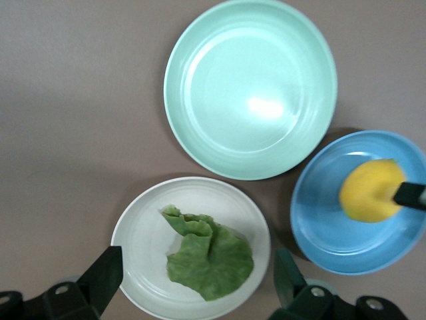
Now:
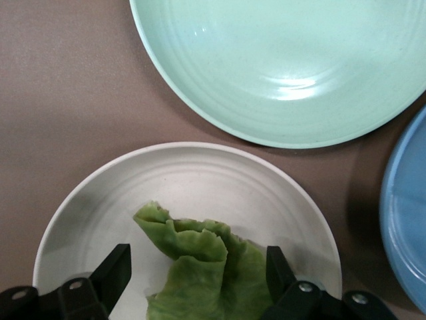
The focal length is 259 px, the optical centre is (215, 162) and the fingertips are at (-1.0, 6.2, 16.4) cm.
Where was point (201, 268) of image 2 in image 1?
[198, 240]
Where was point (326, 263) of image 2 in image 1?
[263, 236]
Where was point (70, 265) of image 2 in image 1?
[125, 238]
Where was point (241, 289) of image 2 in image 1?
[218, 250]
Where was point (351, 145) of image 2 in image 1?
[278, 177]
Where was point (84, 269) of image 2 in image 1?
[132, 241]
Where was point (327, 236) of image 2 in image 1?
[263, 223]
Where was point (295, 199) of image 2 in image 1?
[247, 204]
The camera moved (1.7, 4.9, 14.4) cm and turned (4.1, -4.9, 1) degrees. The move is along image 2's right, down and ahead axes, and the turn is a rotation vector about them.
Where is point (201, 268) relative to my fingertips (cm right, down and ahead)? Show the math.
Match in image 1: (198, 240)
Lens distortion: small
With the camera's turn undone = (198, 240) rotated by (-4.1, 4.9, -1) degrees = (222, 261)
Disparity in x = 222 - 201 = 21 px
Pixels from centre = 222 - 215 = 7 px
Depth = (focal length * move right - pixels from centre * move ahead) / disparity = (259 * 1.7 - 7 * 14.4) / 21 = (440.3 - 100.8) / 21 = 339.5 / 21 = 16.2 cm
Right of the camera = (x - centre x) * depth / focal length = (201 - 215) * 16.2 / 259 = -0.9 cm
Down from the camera = (y - centre y) * depth / focal length = (268 - 162) * 16.2 / 259 = 6.6 cm
From the fingertips = (right, down, depth) - fingertips = (-0.9, 6.6, 16.2) - (-1.0, 6.2, 16.4) = (0.1, 0.4, -0.2) cm
Would the fingertips close on that exact spot? yes
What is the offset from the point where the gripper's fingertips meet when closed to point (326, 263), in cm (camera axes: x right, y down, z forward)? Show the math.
Match in image 1: (263, 236)
Lens distortion: small
With the camera's turn undone = (263, 236) rotated by (-4.1, 4.9, -1) degrees = (289, 257)
Disparity in x = 289 - 326 = -37 px
Pixels from centre = 289 - 215 = 74 px
Depth = (focal length * move right - pixels from centre * move ahead) / disparity = (259 * 1.7 - 74 * 14.4) / (-37) = (440.3 - 1065.6) / (-37) = -625.3 / (-37) = 16.9 cm
Right of the camera = (x - centre x) * depth / focal length = (326 - 215) * 16.9 / 259 = 7.2 cm
Down from the camera = (y - centre y) * depth / focal length = (263 - 162) * 16.9 / 259 = 6.6 cm
From the fingertips = (right, down, depth) - fingertips = (7.2, 6.6, 16.9) - (-1.0, 6.2, 16.4) = (8.2, 0.4, 0.5) cm
Would the fingertips close on that exact spot? no
